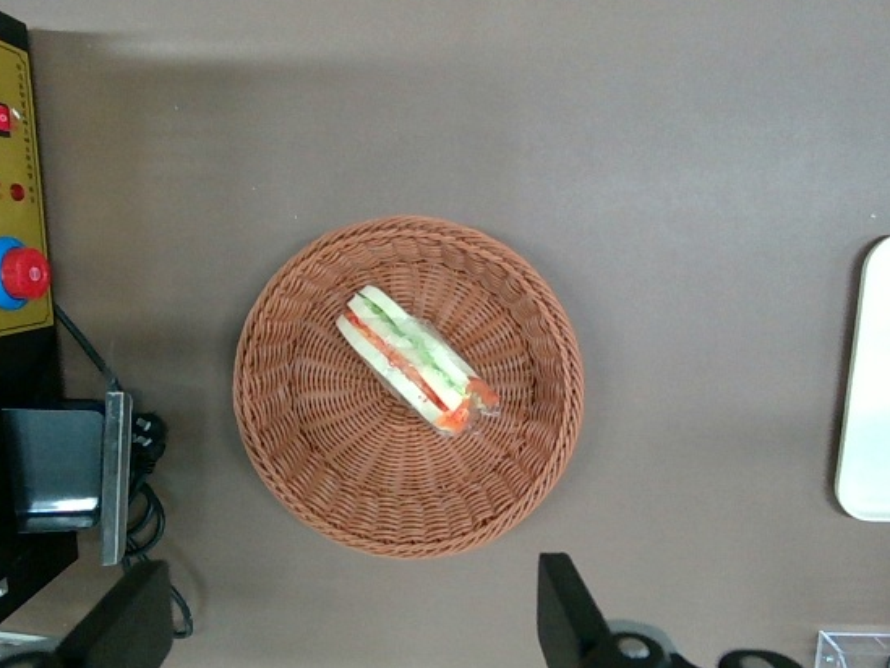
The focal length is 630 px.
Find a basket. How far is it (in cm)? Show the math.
Position in the image: (313, 469)
Edges: (234, 387), (582, 387)
Size in pixels = 582 − 234 = 348 px
True size ≈ 29.0 cm
Distance from the camera = focal length × true size ÷ size in pixels = 630 × 29.0 ÷ 348 = 52.5 cm
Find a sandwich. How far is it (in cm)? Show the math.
Position in the image: (415, 359)
Edges: (391, 388), (441, 339)
Size in pixels = √((441 − 391)² + (388 − 339)²) = 70 px
True size ≈ 5.2 cm
Distance from the camera = focal length × true size ÷ size in pixels = 630 × 5.2 ÷ 70 = 46.8 cm
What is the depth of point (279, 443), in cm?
55.2
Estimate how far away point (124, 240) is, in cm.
56.4
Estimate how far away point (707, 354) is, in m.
0.569
